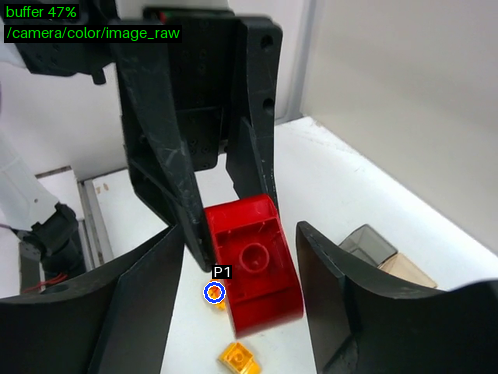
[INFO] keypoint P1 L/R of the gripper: left
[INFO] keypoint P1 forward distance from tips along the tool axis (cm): 12.1
